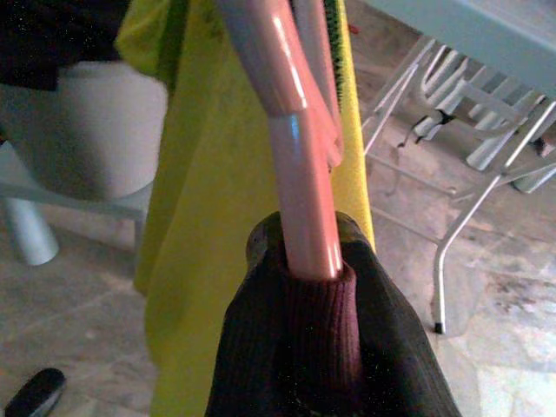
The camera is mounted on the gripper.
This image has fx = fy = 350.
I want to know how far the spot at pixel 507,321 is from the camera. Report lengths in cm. 105.9
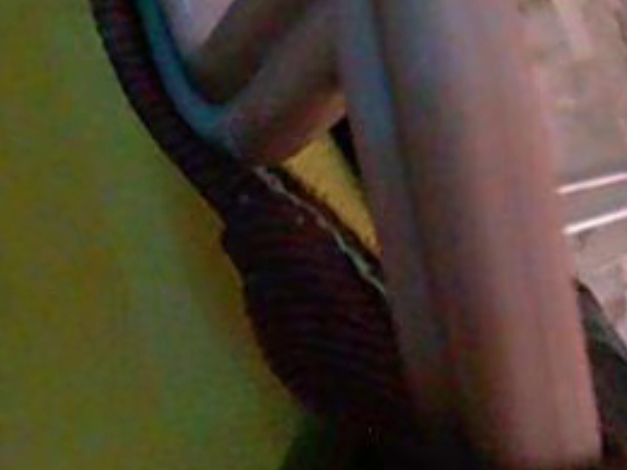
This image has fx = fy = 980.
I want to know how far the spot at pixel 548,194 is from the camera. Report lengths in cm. 5.7
